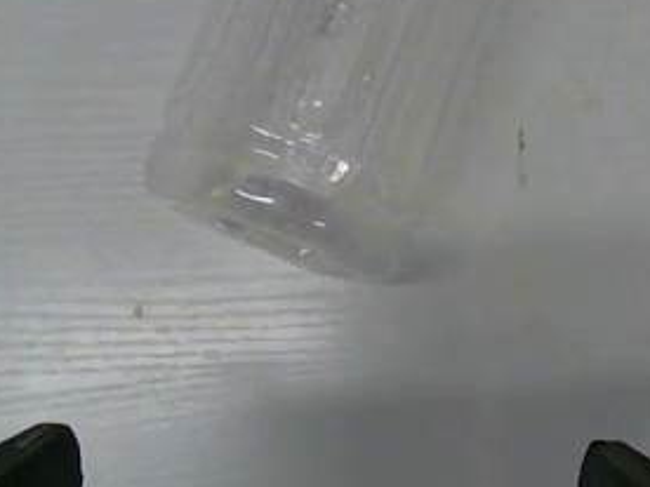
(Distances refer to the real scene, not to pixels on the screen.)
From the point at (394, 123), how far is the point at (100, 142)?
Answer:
79 millimetres
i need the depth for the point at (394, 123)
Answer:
251 millimetres
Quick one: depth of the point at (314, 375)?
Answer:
246 millimetres
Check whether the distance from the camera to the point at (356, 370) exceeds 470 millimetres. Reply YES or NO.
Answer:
NO
